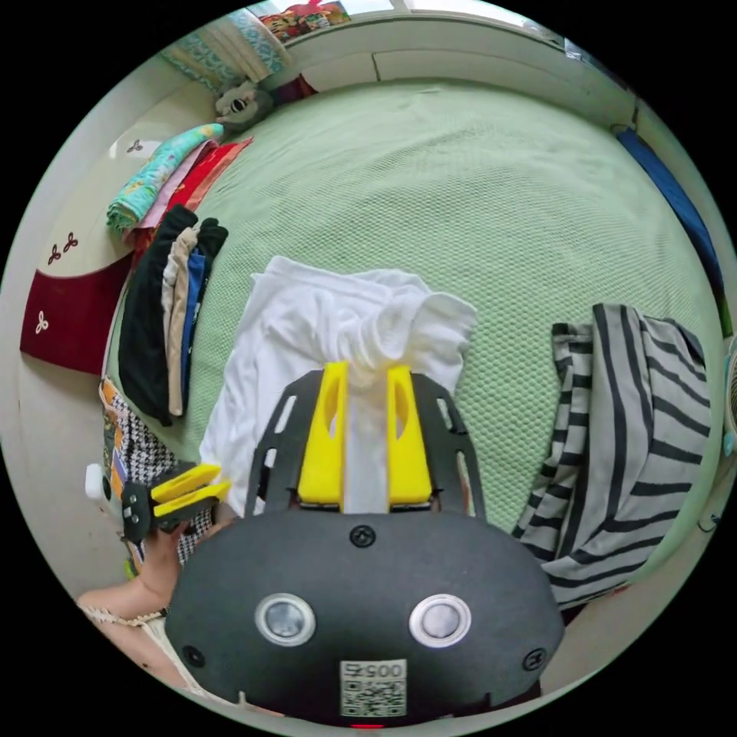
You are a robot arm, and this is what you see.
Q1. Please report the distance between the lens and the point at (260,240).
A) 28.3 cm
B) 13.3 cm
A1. A

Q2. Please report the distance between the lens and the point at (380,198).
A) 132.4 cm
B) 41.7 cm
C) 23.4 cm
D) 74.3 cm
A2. C

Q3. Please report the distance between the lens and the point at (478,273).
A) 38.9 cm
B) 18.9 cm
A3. B

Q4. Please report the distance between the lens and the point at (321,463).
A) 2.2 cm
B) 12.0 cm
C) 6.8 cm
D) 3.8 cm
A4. C

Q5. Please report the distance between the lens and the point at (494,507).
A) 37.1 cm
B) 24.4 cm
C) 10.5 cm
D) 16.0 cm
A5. D

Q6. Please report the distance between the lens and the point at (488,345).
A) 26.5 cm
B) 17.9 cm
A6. B

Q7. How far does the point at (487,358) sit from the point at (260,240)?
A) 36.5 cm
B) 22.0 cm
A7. A

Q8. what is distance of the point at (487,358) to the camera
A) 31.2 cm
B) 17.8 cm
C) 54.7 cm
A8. B

